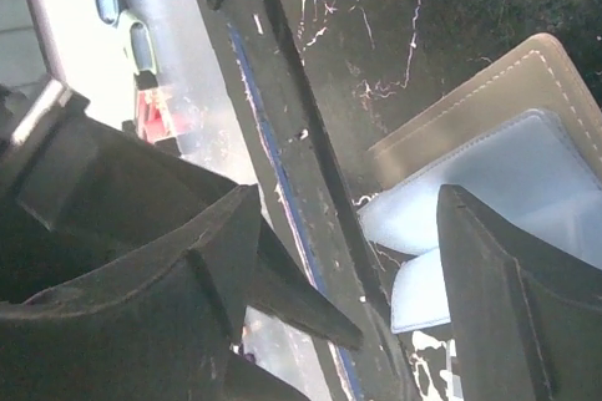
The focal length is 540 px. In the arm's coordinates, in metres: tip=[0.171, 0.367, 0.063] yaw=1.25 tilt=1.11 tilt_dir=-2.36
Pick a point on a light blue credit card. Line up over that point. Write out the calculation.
Light blue credit card: pixel (530, 183)
Spot straight below the gripper: (456, 150)
Offset right in the picture ≈ 0.034 m
Offset up in the picture ≈ 0.007 m, after correcting for the viewing angle (in raw pixels, the point is below the landing spot)
Picture right, in the arm's axes = (cos(yaw), sin(yaw)) = (cos(1.25), sin(1.25)) = (0.315, 0.949)
Picture up, in the arm's axes = (-sin(yaw), cos(yaw)) = (-0.949, 0.315)
Move = offset right × picture right + offset up × picture up = 0.034 × (0.315, 0.949) + 0.007 × (-0.949, 0.315) = (0.004, 0.034) m
New position = tip + move = (0.171, 0.367) + (0.004, 0.034) = (0.175, 0.401) m
Length of the move = √(0.004² + 0.034²) = 0.034 m
Lined up before moving (within 0.02 m)? 0.034 ≥ 0.02, so no
